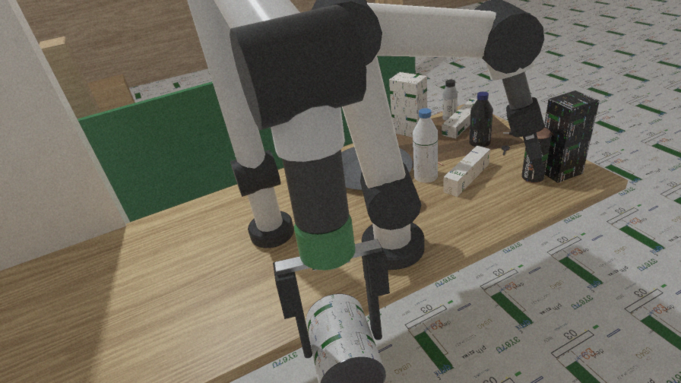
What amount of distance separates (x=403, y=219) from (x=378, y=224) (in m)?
0.050

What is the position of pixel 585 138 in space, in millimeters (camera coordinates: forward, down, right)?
(1050, -125, 581)

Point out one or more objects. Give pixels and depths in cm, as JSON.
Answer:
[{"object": "box", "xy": [569, 134], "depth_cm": 102.2}, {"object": "can", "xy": [343, 342], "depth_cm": 48.4}, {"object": "bottle", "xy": [481, 121], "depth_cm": 122.9}]

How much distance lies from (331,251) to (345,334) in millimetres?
126

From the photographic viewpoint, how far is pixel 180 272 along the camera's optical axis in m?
1.004

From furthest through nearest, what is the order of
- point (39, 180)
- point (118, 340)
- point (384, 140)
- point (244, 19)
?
point (39, 180) > point (118, 340) > point (384, 140) > point (244, 19)

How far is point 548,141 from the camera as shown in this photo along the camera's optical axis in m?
1.041

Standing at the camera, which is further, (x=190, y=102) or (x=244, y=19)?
(x=190, y=102)

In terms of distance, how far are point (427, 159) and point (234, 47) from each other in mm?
832

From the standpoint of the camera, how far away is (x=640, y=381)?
4.427 ft

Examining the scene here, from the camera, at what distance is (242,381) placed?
1.516 metres

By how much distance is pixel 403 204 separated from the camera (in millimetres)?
841

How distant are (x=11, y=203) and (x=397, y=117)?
3.371ft

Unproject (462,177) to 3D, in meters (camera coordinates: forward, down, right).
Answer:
(1.090, -0.035, 0.300)

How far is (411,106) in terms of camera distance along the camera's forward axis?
1311mm

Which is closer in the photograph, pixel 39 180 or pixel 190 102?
pixel 39 180

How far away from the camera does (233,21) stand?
1.325 feet

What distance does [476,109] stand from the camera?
122.4cm
